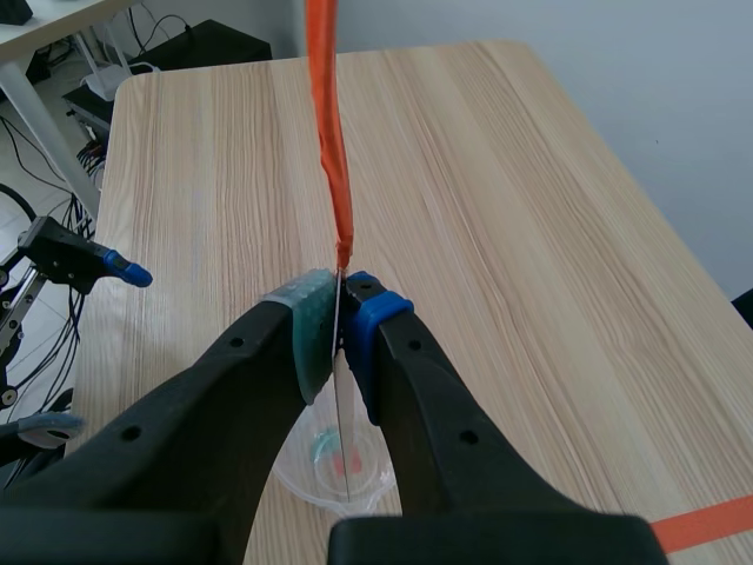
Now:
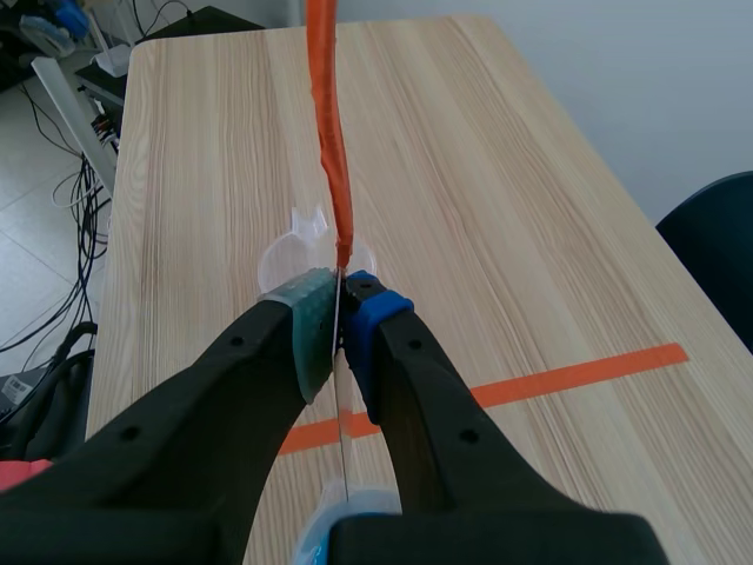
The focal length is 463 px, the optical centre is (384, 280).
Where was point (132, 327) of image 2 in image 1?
hidden
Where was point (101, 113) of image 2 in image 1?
[93, 139]
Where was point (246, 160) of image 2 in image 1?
[248, 227]
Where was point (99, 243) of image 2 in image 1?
hidden
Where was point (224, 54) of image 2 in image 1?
[222, 91]
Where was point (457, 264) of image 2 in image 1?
[507, 369]
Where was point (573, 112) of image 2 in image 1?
[607, 140]
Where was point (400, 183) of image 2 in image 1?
[433, 256]
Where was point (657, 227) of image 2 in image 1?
[733, 302]
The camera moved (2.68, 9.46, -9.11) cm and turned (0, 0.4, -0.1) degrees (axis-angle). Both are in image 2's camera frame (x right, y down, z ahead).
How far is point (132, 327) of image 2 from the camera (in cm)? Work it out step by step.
In image 1: hidden, so can't triangulate
Depth: about 43.5 cm
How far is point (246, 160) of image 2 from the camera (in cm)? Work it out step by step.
In image 1: (248, 227)
Lens distortion: small
With the camera's turn undone = (248, 227) rotated by (0, -0.4, 0.1) degrees = (245, 227)
Disparity in y = 227 - 160 = 67 px
Pixels from centre = 227 - 280 = -53 px
Depth = (focal length * move down - pixels from centre * move ahead) / disparity = (463 * 9.46 - (-53) * (-9.11)) / 67 = (4379.98 - 482.83) / 67 = 3897.15 / 67 = 58.2 cm
